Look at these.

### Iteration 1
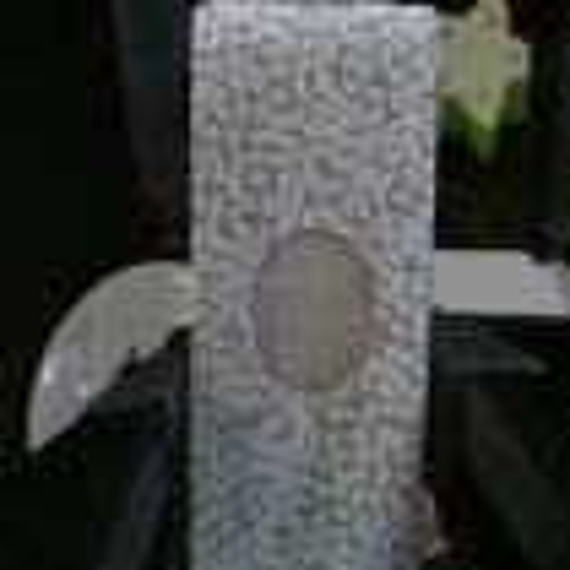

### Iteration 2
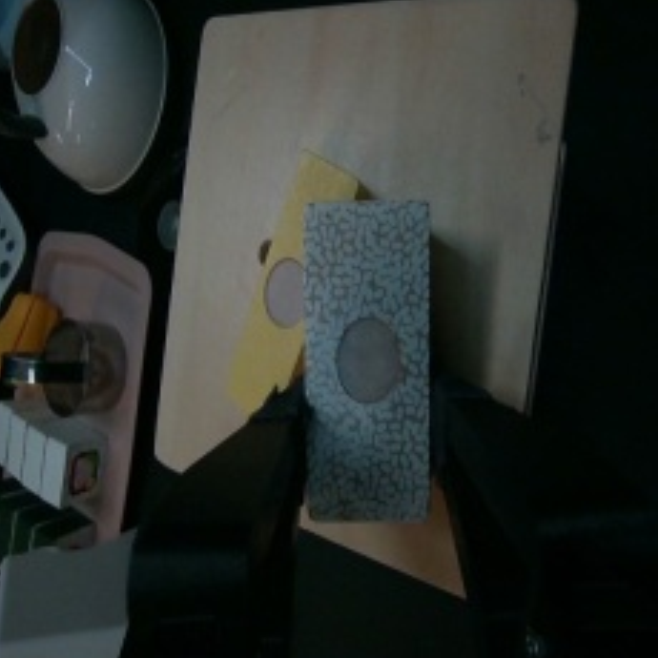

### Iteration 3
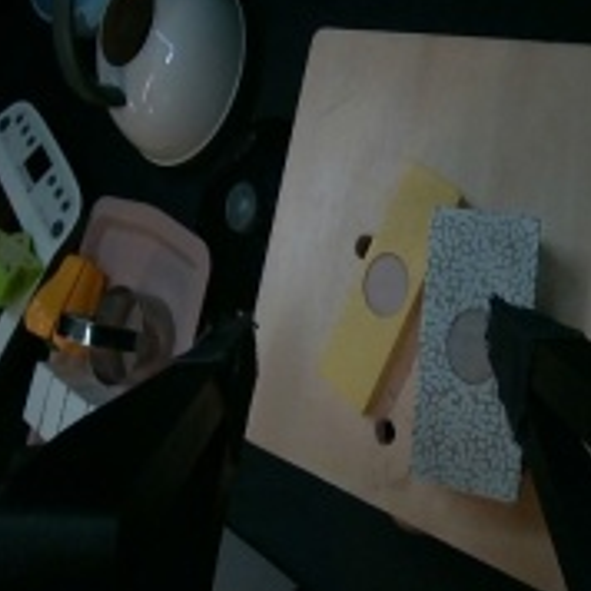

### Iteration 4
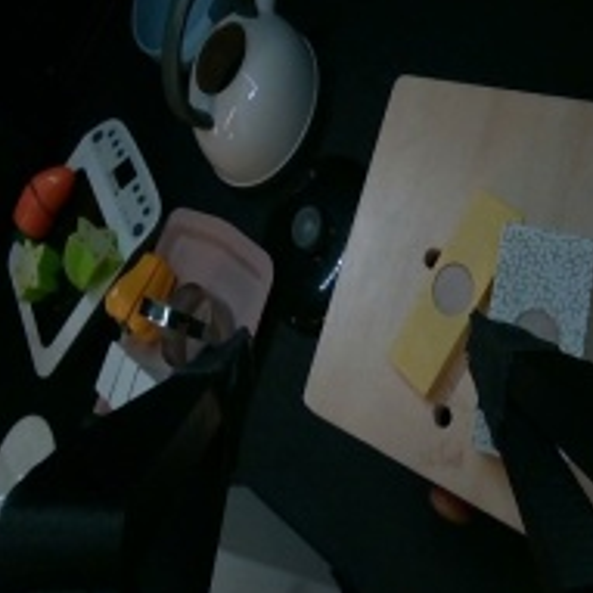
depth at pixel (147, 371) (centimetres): 41.6
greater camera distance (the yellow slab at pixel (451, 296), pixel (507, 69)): pixel (507, 69)
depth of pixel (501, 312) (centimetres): 18.4
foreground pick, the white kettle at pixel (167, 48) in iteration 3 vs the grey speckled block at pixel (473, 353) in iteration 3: grey speckled block
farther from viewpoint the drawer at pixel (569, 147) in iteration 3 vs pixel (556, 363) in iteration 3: drawer at pixel (569, 147) in iteration 3
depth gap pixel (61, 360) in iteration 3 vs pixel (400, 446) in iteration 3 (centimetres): 24.1
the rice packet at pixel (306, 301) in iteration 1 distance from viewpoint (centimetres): 12.2
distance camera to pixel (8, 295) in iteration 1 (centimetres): 40.0
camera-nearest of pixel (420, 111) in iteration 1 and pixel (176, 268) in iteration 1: pixel (420, 111) in iteration 1
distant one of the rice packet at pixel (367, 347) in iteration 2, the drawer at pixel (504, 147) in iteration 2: drawer
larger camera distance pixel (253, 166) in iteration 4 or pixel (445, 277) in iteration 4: pixel (253, 166) in iteration 4
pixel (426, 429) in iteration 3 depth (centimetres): 16.8
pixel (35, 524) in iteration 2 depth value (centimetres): 34.5
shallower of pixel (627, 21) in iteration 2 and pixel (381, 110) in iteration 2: pixel (381, 110) in iteration 2
